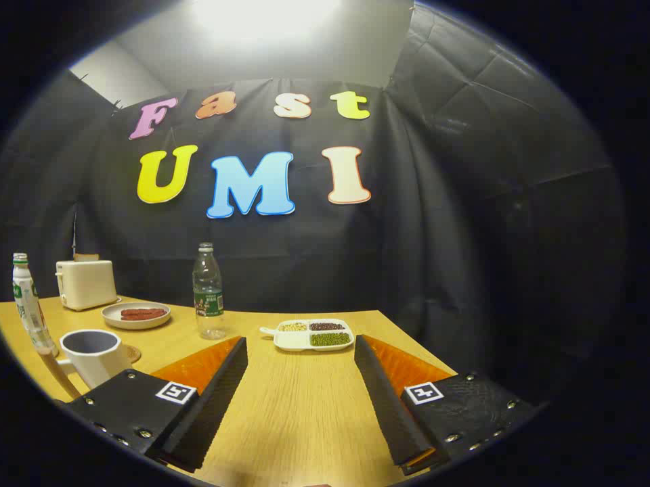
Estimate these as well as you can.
Between the surface at (x=278, y=409) and the surface at (x=135, y=181), how much farther out is the latter? A rough figure will do. Tell me briefly.
Answer:
52 centimeters, approximately.
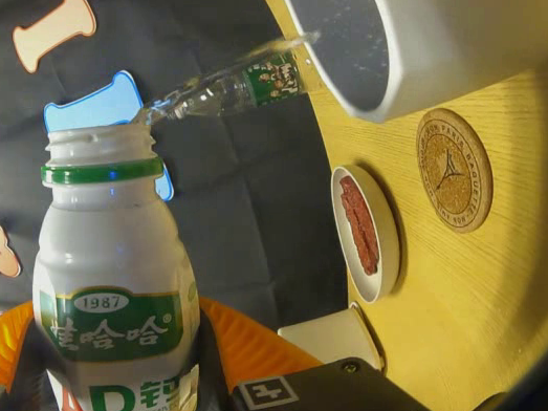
Between the small grey-white plastic bottle at (x=116, y=297) and the surface at (x=166, y=13), how much farther out is the latter? A rough figure will do. Tell me briefly.
Answer:
57 centimeters, approximately.
